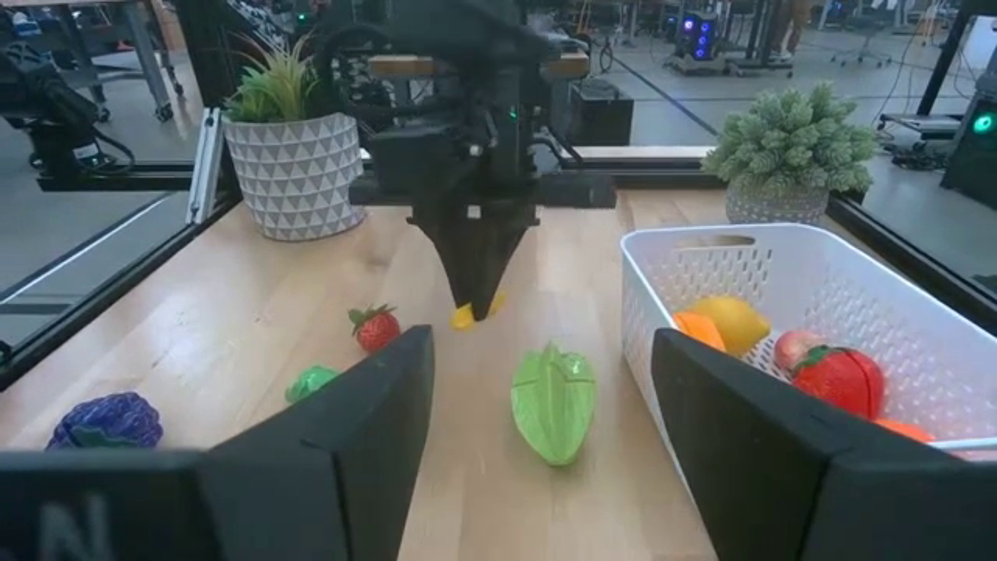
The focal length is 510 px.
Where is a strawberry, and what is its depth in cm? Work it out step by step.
Pixel: (376, 324)
Edges: (353, 334), (396, 319)
Span in pixels = √((396 - 353)² + (334 - 319)²) = 46 px
Real span ≈ 3.2 cm
Distance from the camera = focal length · real span / span in pixels = 510 · 3.2 / 46 = 35.5 cm
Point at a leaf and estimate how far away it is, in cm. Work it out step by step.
Pixel: (555, 379)
Edges: (513, 388), (591, 420)
Span in pixels = √((591 - 513)² + (420 - 388)²) = 84 px
Real span ≈ 4.8 cm
Distance from the camera = focal length · real span / span in pixels = 510 · 4.8 / 84 = 29.1 cm
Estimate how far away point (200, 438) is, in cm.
30.7
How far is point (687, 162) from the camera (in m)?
0.69
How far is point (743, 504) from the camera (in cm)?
7.7
